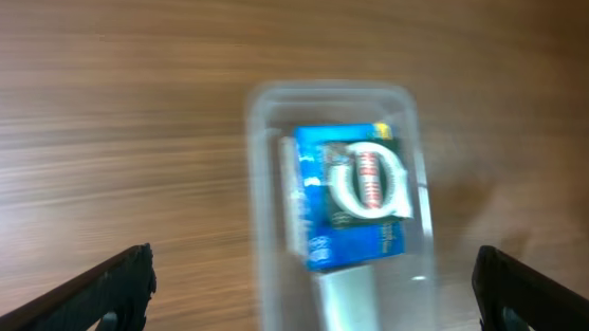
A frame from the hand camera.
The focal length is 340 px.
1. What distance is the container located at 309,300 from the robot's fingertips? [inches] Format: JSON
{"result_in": 10.4}
